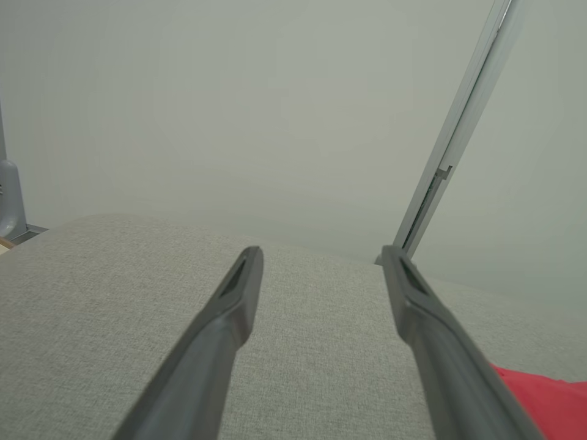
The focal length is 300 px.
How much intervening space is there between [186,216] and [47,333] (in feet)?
1.862

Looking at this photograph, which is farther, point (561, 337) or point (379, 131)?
point (379, 131)

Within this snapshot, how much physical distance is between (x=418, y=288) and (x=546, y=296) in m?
0.996

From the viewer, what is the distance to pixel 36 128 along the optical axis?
73.9cm

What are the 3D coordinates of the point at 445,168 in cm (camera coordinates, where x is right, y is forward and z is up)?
(36.0, 67.8, 12.2)

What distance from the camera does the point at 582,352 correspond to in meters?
0.337

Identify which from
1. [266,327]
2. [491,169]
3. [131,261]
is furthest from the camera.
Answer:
[491,169]

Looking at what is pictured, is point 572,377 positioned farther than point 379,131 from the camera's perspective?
No

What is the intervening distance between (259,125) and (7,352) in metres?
0.573

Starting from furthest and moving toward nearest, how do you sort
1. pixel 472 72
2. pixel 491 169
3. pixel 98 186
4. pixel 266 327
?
pixel 98 186 > pixel 491 169 > pixel 472 72 > pixel 266 327

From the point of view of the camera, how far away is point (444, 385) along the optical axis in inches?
2.26

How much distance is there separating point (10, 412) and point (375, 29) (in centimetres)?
72.4

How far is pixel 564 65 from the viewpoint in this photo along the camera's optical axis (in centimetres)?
56.5

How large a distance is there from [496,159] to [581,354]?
0.464 meters

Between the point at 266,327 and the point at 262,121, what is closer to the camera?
the point at 266,327

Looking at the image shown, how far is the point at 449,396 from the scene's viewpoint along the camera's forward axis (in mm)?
55

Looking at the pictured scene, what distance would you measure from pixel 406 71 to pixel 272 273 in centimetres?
52.3

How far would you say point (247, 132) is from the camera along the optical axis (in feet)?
2.284

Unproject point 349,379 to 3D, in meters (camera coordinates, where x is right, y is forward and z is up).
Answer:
(0.045, 0.235, -0.131)

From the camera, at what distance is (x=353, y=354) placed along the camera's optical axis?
0.854ft

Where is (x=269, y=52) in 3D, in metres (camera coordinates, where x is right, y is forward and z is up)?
(-0.047, 0.631, 0.342)

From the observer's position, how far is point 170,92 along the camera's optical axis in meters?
0.681

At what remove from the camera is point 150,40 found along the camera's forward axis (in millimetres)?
645
